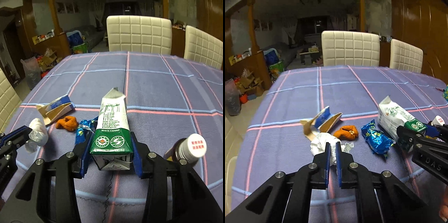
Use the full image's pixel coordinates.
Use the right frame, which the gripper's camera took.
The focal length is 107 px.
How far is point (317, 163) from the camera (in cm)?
8.3
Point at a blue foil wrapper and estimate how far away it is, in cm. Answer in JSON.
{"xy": [376, 139], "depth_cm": 16.6}
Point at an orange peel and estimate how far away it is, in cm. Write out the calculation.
Position in the image: (347, 132)
Endpoints: (333, 133), (358, 133)
Span in pixels = 358 - 333 = 25 px
Actual span ≈ 4.7 cm
Distance from the camera = focal length · actual span / span in pixels = 107 · 4.7 / 25 = 20.1 cm
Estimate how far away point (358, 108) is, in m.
0.269
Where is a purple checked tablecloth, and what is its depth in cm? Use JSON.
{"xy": [341, 90], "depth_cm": 33.1}
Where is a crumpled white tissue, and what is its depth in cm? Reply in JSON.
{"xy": [321, 143], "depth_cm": 14.0}
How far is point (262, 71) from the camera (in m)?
1.673
